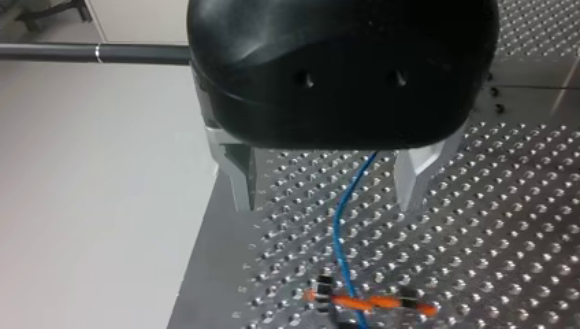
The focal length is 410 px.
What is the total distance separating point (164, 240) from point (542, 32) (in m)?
1.04

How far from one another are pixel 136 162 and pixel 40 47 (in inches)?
32.48

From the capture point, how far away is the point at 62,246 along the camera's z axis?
121.5 cm

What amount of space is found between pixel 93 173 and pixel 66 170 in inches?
4.05

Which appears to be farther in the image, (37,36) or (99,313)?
(37,36)

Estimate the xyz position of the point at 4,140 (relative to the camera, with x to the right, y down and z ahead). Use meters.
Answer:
(-1.080, -0.137, 1.550)

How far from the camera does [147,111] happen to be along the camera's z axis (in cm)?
160.6

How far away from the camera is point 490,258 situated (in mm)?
327

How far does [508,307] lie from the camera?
298mm

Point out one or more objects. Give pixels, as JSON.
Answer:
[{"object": "cable", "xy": [338, 226]}, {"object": "orange-and-black clip", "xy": [365, 303]}]

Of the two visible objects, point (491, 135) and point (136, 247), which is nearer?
point (491, 135)

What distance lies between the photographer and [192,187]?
134.8cm

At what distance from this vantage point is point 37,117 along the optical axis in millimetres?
1630

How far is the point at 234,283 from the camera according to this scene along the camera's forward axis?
0.33m

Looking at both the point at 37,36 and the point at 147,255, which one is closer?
the point at 147,255

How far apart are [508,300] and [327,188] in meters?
0.17

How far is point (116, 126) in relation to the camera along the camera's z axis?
5.125 ft

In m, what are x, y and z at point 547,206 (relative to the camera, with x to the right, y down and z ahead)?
(0.217, 0.025, 0.358)
